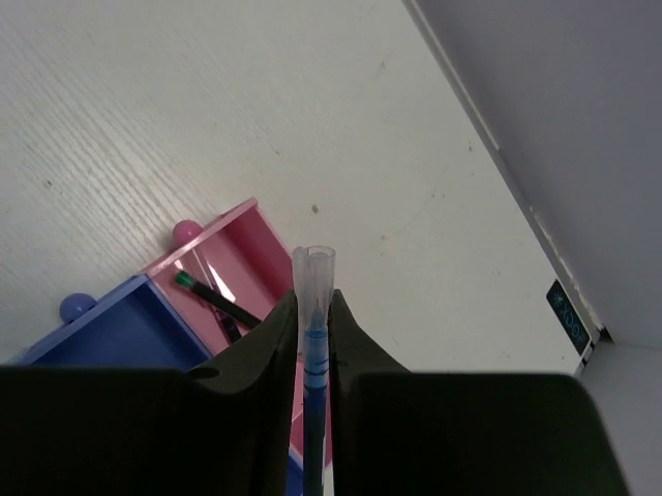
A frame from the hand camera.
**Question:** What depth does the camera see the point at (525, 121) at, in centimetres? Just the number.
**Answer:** 43.8

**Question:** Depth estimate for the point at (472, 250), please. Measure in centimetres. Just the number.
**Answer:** 43.3

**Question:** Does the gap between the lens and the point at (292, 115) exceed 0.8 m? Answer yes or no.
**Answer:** no

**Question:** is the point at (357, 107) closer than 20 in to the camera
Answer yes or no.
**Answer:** yes

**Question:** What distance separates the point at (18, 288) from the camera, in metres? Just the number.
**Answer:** 0.241

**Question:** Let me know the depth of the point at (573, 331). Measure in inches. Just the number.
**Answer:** 20.6

